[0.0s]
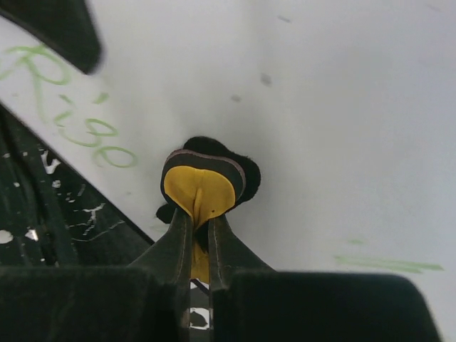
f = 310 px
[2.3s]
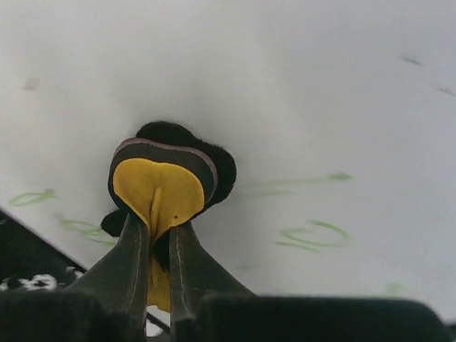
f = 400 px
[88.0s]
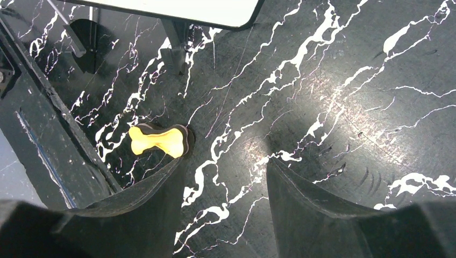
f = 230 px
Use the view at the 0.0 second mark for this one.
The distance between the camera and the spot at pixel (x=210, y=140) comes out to five inches.
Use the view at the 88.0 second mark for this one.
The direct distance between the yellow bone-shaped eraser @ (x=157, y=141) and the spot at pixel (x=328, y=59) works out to eight inches.
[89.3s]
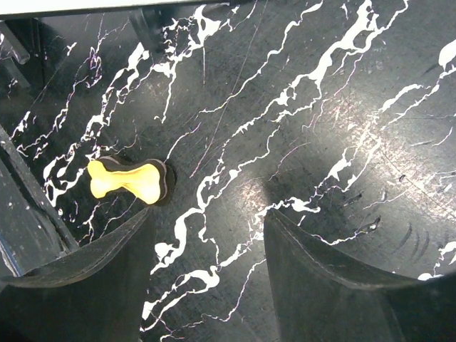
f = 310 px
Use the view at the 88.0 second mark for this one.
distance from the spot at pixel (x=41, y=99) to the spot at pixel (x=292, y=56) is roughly sixteen inches
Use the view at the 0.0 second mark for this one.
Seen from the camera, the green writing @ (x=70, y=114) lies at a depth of six inches.
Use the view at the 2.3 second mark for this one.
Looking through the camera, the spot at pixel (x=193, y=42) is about five inches away.
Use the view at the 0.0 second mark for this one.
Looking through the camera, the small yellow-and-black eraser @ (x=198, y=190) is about five inches away.
